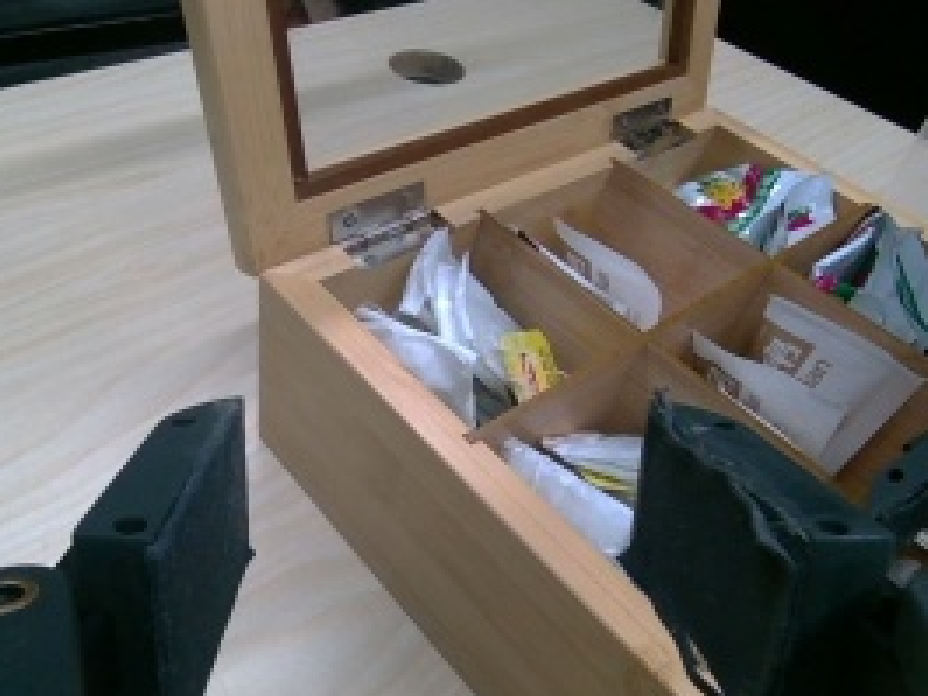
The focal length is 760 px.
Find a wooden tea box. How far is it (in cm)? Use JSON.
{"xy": [362, 155], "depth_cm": 23.3}
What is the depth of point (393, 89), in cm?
23.9
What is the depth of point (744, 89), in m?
0.52
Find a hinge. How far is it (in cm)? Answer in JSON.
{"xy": [383, 225], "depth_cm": 23.9}
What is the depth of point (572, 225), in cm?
28.3
